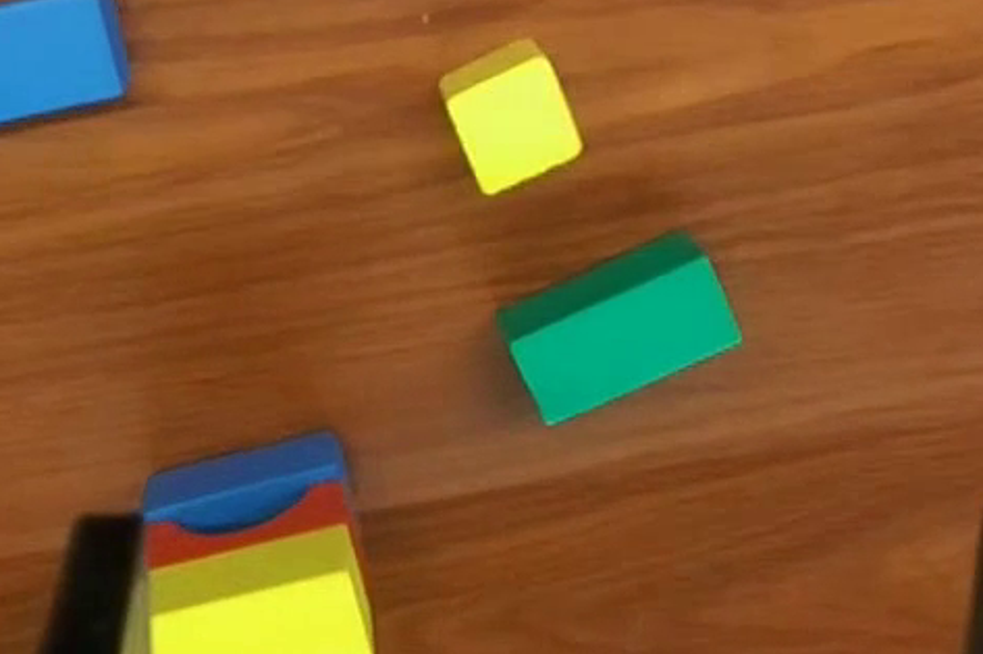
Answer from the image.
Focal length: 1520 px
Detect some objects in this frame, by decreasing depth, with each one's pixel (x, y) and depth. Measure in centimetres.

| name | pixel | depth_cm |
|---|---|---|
| blue rectangular block | [240, 491] | 44.5 |
| green block | [657, 310] | 42.2 |
| yellow block | [510, 113] | 40.0 |

